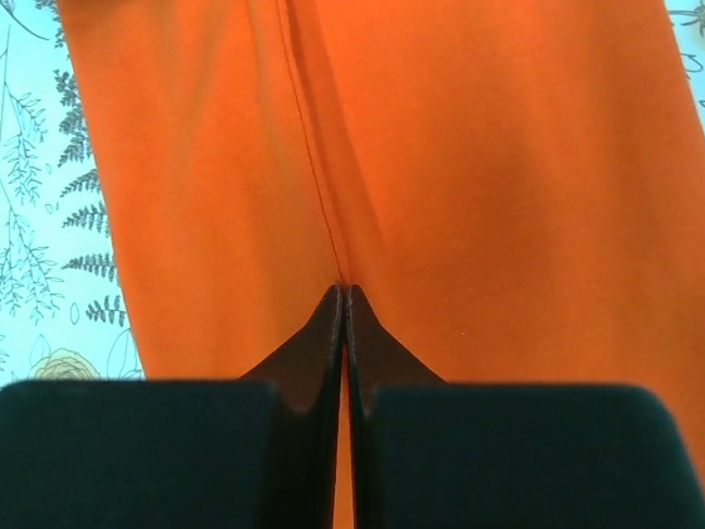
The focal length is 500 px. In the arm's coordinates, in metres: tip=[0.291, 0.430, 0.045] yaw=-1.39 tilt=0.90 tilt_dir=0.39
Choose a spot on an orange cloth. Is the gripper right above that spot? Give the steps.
Orange cloth: pixel (442, 119)
Going straight down, the gripper lands at: (361, 288)
Error right in the image ≈ 0.028 m
Error up in the image ≈ 0.056 m
Image right, in the arm's axes = (cos(yaw), sin(yaw)) = (cos(-1.39), sin(-1.39)) = (0.180, -0.984)
Image up, in the arm's axes = (-sin(yaw), cos(yaw)) = (0.984, 0.180)
Move = error right × image right + error up × image up = 0.028 × (0.180, -0.984) + 0.056 × (0.984, 0.180) = (0.060, -0.017) m
New position = tip + move = (0.291, 0.430) + (0.060, -0.017) = (0.351, 0.413) m
Distance to move = √(0.060² + (-0.017)²) = 0.062 m
Lined up (within 0.02 m)? 0.062 ≥ 0.02, so no
